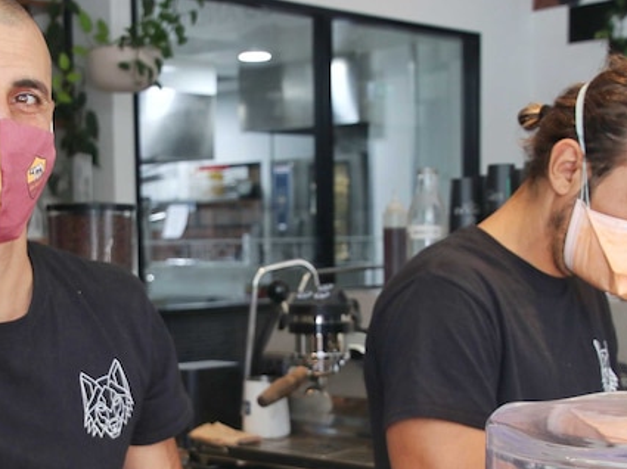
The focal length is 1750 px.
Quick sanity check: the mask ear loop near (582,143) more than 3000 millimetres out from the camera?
no
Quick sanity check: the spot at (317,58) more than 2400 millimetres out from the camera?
yes
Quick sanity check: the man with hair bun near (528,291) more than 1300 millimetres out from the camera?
yes
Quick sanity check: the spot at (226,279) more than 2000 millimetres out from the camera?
yes
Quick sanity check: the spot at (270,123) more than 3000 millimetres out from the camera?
yes
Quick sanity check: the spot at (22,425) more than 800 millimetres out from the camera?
yes
